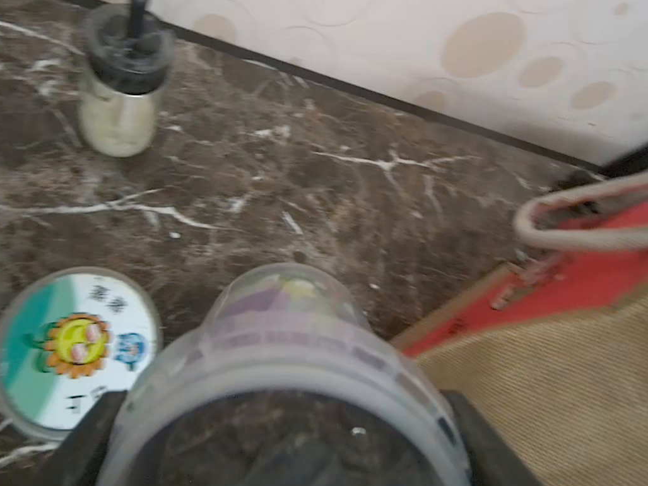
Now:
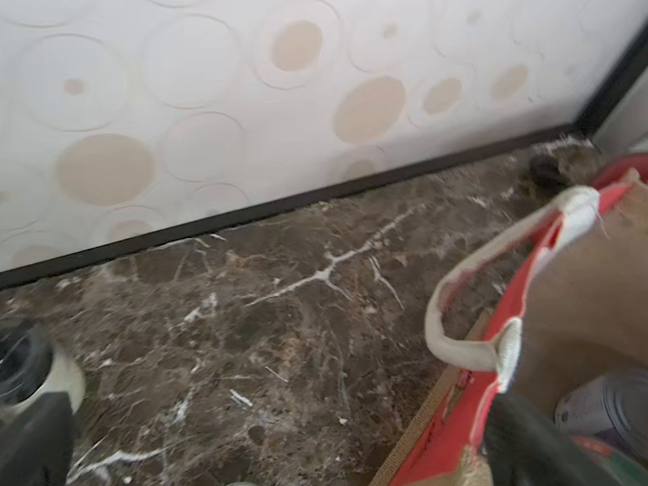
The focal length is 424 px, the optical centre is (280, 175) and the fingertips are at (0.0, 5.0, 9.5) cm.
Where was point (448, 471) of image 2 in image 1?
[594, 303]
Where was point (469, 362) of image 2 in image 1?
[608, 242]
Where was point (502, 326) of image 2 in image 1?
out of view
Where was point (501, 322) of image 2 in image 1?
out of view
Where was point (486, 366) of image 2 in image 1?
[644, 241]
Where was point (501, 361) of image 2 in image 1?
out of view
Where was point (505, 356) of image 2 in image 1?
out of view
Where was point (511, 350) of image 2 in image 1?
out of view
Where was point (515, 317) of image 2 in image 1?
out of view
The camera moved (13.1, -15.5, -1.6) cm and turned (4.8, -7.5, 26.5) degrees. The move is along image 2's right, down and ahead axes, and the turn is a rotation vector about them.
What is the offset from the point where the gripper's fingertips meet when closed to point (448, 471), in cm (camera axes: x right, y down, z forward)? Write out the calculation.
Match in image 1: (594, 303)
Lens distortion: small
With the camera's turn undone = (594, 303) rotated by (-4.8, 7.5, -26.5) degrees = (732, 169)
Parallax in y = 169 - 471 = -302 px
Pixels from centre = 169 - 175 = -6 px
Depth = (focal length × move down - pixels from centre × move ahead) / parallax = (424 × (-15.5) - (-6) × (-1.6)) / (-302) = (-6572 - 9.6) / (-302) = -6581.6 / (-302) = 21.8 cm
Right of the camera ≈ 8.7 cm
Down from the camera ≈ 14.3 cm
From the fingertips = (right, down, depth) - fingertips = (8.7, 14.3, 21.8) - (0.0, 5.0, 9.5) = (8.7, 9.3, 12.3) cm
Between the fingers? no
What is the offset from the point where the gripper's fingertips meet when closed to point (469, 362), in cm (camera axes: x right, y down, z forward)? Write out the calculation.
Match in image 1: (608, 242)
Lens distortion: small
With the camera's turn undone = (608, 242) rotated by (-4.8, 7.5, -26.5) degrees = (710, 100)
Parallax in y = 100 - 362 = -262 px
Pixels from centre = 100 - 175 = -75 px
Depth = (focal length × move down - pixels from centre × move ahead) / parallax = (424 × (-15.5) - (-75) × (-1.6)) / (-262) = (-6572 - 120) / (-262) = -6692 / (-262) = 25.5 cm
Right of the camera ≈ 11.4 cm
Down from the camera ≈ 10.6 cm
From the fingertips = (right, down, depth) - fingertips = (11.4, 10.6, 25.5) - (0.0, 5.0, 9.5) = (11.4, 5.6, 16.0) cm
Between the fingers? no
